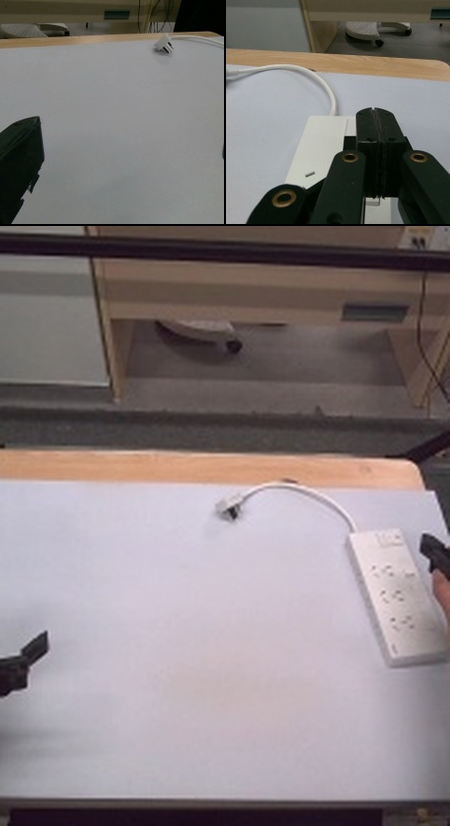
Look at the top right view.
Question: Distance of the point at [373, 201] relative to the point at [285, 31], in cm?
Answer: 151.9 centimetres

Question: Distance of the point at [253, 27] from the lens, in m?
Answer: 1.504 metres

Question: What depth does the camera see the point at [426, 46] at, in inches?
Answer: 62.3 inches

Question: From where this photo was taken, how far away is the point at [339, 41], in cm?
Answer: 181.7 centimetres

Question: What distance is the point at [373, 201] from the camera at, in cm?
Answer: 14.4 centimetres

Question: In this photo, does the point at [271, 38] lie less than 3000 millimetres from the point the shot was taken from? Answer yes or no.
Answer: yes

